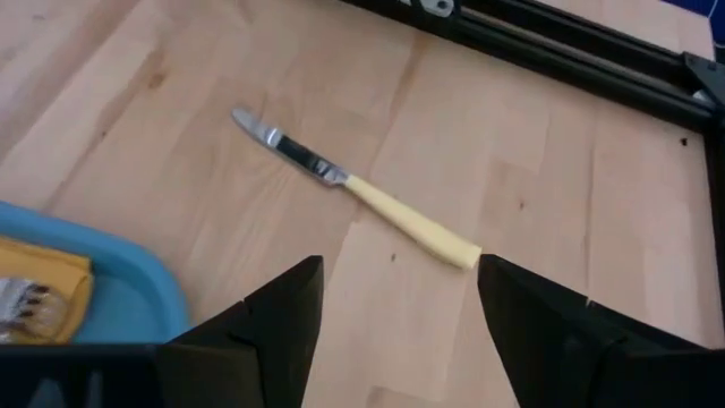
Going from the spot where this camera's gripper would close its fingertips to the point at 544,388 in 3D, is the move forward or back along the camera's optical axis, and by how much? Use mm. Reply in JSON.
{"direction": "back", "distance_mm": 35}

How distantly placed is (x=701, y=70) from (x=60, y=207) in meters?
0.556

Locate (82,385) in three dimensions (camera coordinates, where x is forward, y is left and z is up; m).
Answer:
(0.036, 0.028, -0.018)

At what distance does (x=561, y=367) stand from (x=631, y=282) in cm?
27.3

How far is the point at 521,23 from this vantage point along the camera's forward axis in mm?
357

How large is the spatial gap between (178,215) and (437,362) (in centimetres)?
19.8

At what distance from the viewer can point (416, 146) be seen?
0.298 meters

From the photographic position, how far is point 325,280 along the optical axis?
247 mm

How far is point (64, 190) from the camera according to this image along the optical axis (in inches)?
9.52

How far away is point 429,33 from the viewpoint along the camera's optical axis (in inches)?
13.77

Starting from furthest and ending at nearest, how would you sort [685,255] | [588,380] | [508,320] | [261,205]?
[685,255] > [261,205] > [508,320] > [588,380]

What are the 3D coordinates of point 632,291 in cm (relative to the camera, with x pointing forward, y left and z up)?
(27.8, -20.5, -6.7)

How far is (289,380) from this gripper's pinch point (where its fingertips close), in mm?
46

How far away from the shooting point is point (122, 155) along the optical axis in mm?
257

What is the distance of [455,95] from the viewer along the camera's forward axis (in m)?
0.325

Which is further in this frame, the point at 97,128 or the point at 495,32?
the point at 495,32

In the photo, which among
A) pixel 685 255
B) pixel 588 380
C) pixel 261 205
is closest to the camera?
pixel 588 380

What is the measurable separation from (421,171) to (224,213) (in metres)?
0.150

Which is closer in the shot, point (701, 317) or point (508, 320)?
point (508, 320)

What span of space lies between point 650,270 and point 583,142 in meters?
0.119

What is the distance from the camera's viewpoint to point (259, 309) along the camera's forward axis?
70 mm

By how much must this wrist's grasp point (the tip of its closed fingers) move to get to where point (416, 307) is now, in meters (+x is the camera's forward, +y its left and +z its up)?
(0.140, -0.025, -0.051)

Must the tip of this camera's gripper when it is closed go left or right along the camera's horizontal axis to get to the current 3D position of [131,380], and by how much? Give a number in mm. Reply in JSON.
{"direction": "left", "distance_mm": 33}

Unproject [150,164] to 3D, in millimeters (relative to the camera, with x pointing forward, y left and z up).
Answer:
(258, 152, 28)

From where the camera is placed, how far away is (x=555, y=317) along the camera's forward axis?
69 mm

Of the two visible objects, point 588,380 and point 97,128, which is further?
point 97,128

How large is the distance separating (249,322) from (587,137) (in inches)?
14.00
